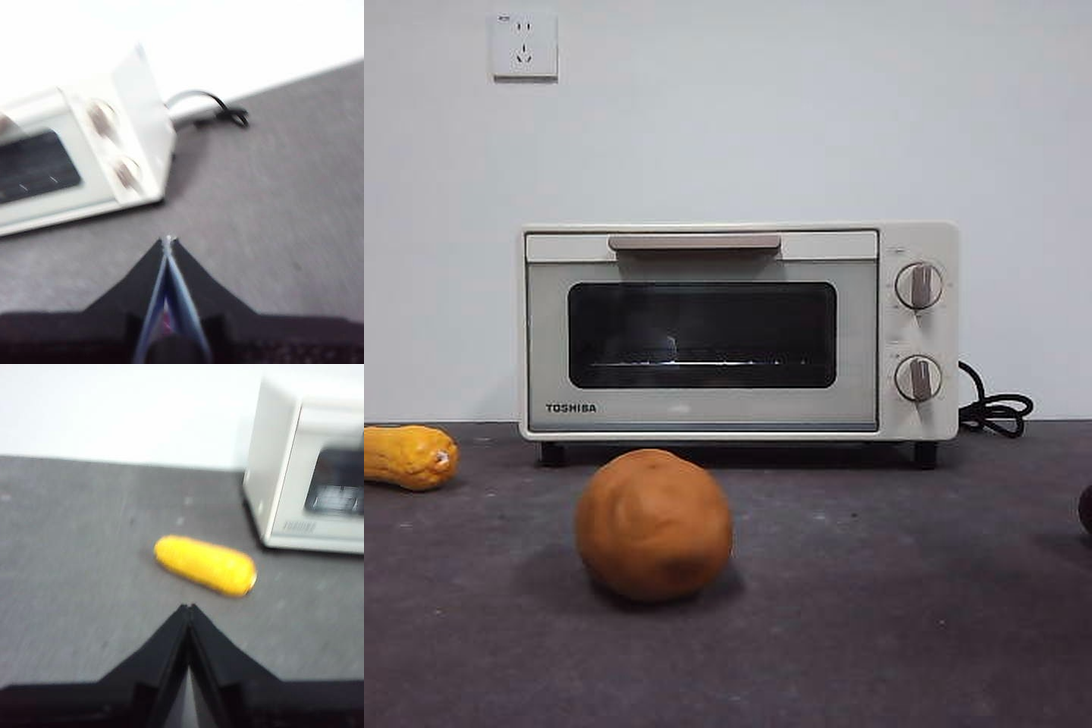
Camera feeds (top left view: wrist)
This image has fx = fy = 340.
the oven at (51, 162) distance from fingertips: 0.361 metres
